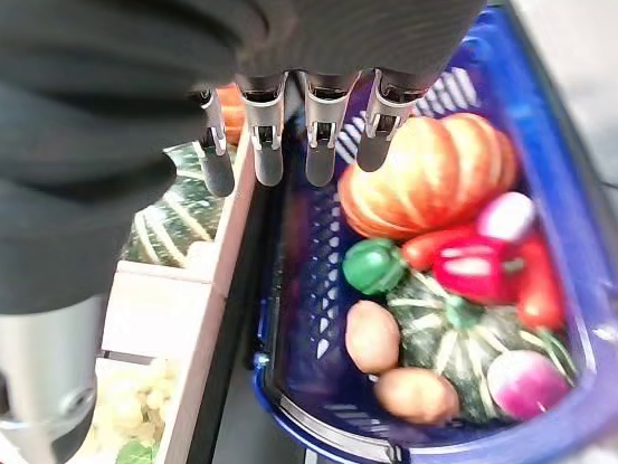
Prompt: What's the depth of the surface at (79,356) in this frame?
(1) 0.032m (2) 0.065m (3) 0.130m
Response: 2

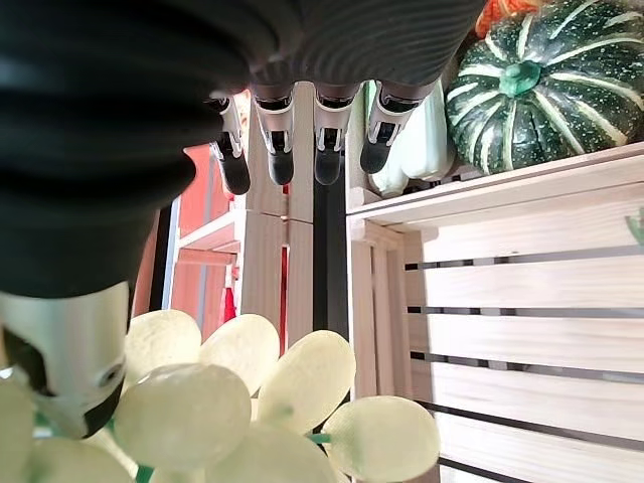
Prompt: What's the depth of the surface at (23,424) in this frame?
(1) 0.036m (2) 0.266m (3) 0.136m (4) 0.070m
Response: 4

